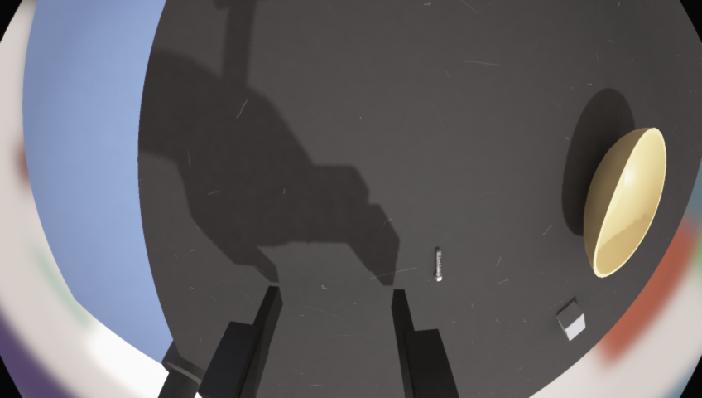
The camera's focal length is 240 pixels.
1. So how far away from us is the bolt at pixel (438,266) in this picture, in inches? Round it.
Maybe 6 inches.
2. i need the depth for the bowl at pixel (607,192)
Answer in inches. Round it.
Estimated at 3 inches.
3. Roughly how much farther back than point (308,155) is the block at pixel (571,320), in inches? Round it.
Depth difference is 2 inches.
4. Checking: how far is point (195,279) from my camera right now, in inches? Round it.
The camera is 6 inches from point (195,279).
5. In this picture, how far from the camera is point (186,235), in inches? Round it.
The depth is 6 inches.
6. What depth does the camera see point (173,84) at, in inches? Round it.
Point (173,84) sits about 4 inches away.
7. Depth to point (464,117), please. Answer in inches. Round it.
Somewhere near 4 inches.
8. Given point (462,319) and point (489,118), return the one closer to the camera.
Point (489,118) sits closer.
